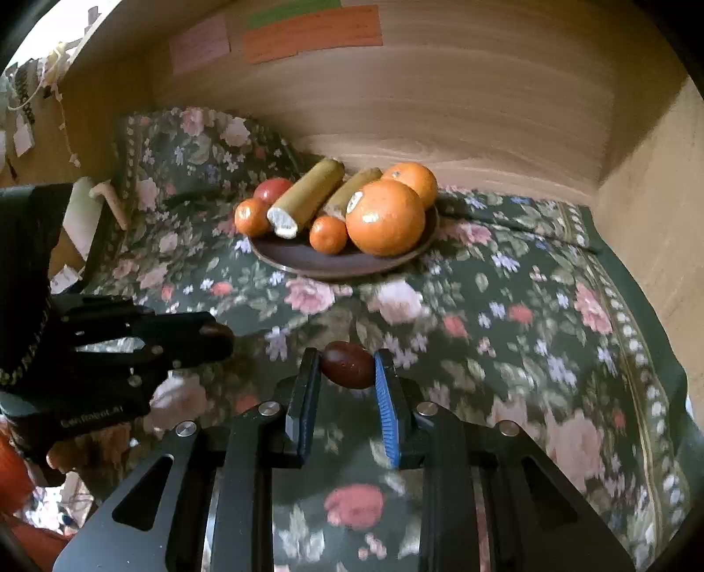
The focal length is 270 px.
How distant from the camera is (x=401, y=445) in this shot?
0.066m

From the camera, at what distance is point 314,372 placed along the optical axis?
0.103 m

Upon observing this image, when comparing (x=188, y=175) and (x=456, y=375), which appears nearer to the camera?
(x=456, y=375)

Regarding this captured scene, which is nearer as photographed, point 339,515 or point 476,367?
point 339,515

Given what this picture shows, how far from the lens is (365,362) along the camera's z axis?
0.117 meters

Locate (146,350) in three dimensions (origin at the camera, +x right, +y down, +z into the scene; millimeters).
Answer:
(-96, 28, 105)

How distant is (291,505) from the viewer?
103mm

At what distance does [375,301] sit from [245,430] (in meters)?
0.149

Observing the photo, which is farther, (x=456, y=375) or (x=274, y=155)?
(x=274, y=155)

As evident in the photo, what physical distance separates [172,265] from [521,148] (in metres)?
0.447

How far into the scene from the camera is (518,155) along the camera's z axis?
267mm

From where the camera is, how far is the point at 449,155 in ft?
1.015

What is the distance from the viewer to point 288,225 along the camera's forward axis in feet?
0.736

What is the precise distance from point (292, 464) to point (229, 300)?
180 millimetres

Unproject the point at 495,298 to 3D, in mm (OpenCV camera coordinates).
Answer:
(122, 5, 196)

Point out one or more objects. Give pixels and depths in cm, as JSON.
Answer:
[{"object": "big orange", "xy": [385, 217], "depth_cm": 19.5}, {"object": "wooden back wall", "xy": [439, 110], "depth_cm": 27.0}, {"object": "floral cloth", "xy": [506, 308], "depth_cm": 18.8}, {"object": "dark plate", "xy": [308, 259], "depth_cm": 23.6}, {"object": "red fruit", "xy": [272, 188], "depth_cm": 24.8}]

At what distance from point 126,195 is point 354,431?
464 mm

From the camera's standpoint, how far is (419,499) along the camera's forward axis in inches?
3.89
